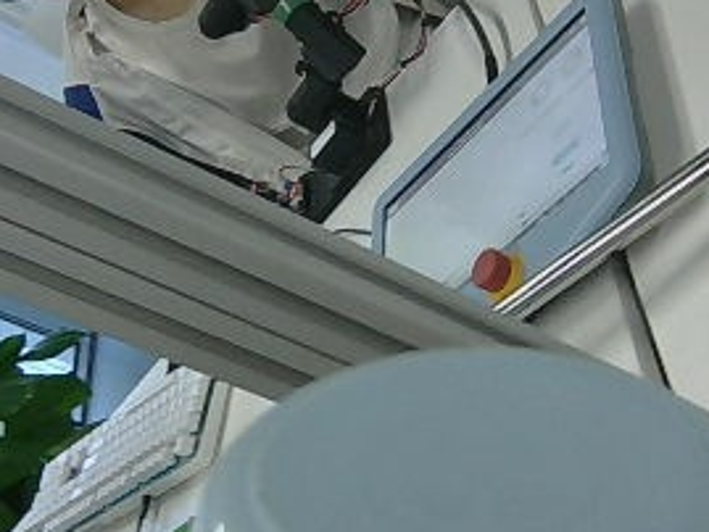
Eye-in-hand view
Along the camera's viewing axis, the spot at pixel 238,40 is 1.467 m out.
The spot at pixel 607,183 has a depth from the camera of 0.769 m.
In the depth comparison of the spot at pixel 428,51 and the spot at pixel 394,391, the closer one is the spot at pixel 394,391.
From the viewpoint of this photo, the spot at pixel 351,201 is 1.167 m away.
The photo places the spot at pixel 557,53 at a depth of 0.886 m.
